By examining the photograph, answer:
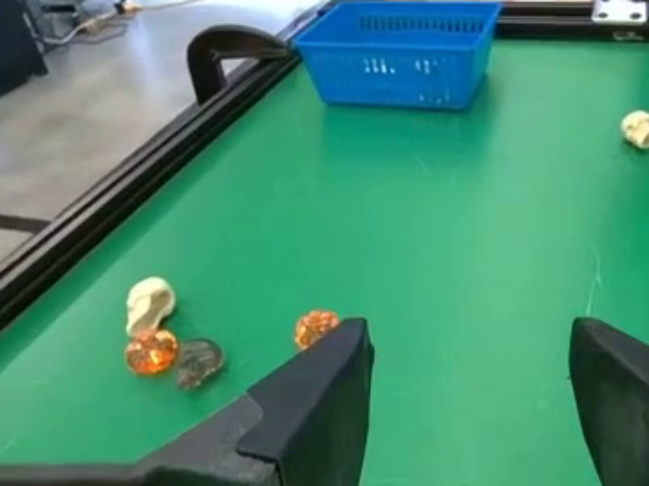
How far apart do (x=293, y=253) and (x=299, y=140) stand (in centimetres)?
14.3

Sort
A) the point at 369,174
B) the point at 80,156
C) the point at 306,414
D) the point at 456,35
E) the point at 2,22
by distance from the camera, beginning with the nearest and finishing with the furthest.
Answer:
the point at 306,414, the point at 369,174, the point at 456,35, the point at 80,156, the point at 2,22

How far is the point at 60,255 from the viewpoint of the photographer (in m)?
0.371

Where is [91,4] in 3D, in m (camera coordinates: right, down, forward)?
(-1.413, -1.471, 3.857)

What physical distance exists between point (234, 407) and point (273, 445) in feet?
0.041

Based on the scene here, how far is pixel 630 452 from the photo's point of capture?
0.249ft

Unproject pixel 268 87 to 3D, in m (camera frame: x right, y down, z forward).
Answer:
(-0.049, -0.142, 0.551)

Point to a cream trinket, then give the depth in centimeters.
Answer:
[152, 302], 31.3 centimeters

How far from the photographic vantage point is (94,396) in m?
0.288

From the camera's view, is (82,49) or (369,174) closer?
(369,174)

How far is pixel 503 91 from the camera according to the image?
47.9 cm

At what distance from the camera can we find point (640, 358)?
0.261ft

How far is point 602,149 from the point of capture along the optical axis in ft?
1.265

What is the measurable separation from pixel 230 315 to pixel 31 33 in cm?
331.2

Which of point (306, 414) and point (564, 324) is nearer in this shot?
point (306, 414)

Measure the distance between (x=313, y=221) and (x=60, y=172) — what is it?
217.1cm

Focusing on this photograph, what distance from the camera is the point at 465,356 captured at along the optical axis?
261 millimetres

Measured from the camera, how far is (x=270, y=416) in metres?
0.070
